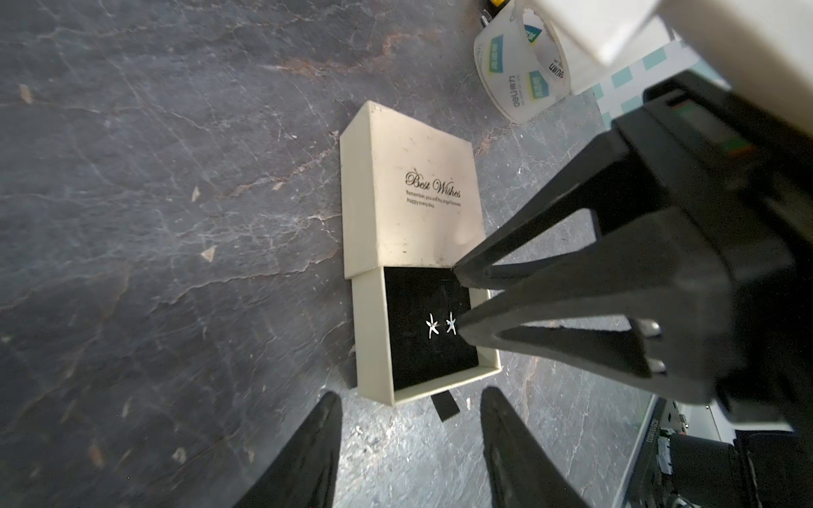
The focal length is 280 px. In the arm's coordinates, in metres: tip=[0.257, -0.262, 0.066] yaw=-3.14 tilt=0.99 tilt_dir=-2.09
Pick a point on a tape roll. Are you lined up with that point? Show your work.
Tape roll: pixel (519, 62)
Going straight down, the gripper lands at: (341, 391)
Offset right in the image ≈ 0.135 m
Offset up in the image ≈ 0.256 m
Image right, in the arm's axes = (cos(yaw), sin(yaw)) = (cos(-3.14), sin(-3.14)) = (-1.000, -0.002)
Image up, in the arm's axes = (-sin(yaw), cos(yaw)) = (0.002, -1.000)
Move = offset right * image right + offset up * image up = 0.135 * (-1.000, -0.002) + 0.256 * (0.002, -1.000) = (-0.134, -0.256) m
New position = tip + move = (0.257, -0.262) + (-0.134, -0.256) = (0.123, -0.518) m
Length of the move = sqrt((-0.134)^2 + (-0.256)^2) = 0.289 m
Lined up (within 0.02 m)? 0.289 >= 0.02, so no
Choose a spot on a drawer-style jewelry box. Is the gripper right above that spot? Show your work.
Drawer-style jewelry box: pixel (409, 189)
Going straight down, the gripper lands at: (341, 391)
Offset right in the image ≈ 0.012 m
Offset up in the image ≈ 0.090 m
Image right, in the arm's axes = (cos(yaw), sin(yaw)) = (cos(-3.14), sin(-3.14)) = (-1.000, -0.002)
Image up, in the arm's axes = (-sin(yaw), cos(yaw)) = (0.002, -1.000)
Move = offset right * image right + offset up * image up = 0.012 * (-1.000, -0.002) + 0.090 * (0.002, -1.000) = (-0.012, -0.090) m
New position = tip + move = (0.257, -0.262) + (-0.012, -0.090) = (0.245, -0.352) m
Length of the move = sqrt((-0.012)^2 + (-0.090)^2) = 0.091 m
Lined up (within 0.02 m)? 0.091 >= 0.02, so no
